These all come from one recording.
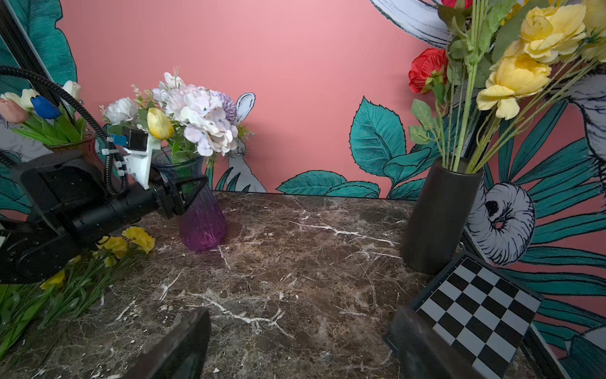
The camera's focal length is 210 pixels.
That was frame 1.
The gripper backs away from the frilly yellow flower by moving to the left.
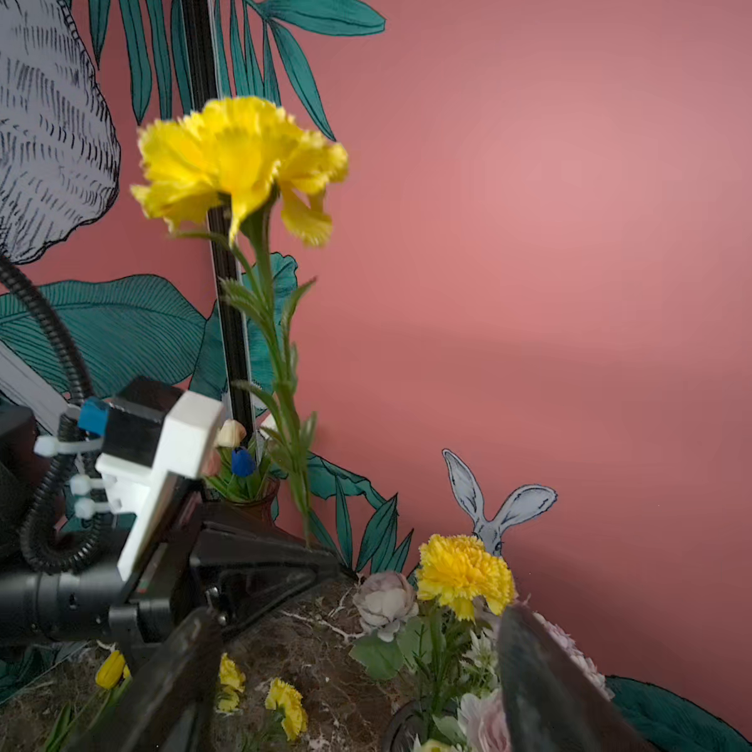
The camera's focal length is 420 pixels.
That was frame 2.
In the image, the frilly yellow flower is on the left.
